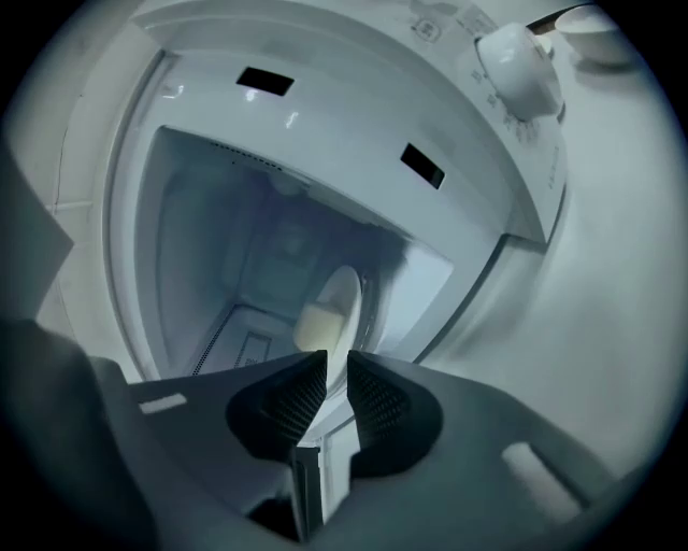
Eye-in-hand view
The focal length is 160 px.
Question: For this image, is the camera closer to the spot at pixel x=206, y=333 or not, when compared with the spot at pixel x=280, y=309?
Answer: yes

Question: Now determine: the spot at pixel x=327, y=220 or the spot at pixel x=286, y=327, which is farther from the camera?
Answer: The spot at pixel x=286, y=327 is further.

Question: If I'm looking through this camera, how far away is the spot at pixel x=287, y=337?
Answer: 0.360 m, roughly.

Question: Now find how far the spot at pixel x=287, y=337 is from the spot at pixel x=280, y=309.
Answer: It's about 0.074 m.

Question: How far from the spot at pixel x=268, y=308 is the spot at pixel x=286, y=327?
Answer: My estimate is 0.069 m.

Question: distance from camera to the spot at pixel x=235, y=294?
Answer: I'd estimate 0.352 m.

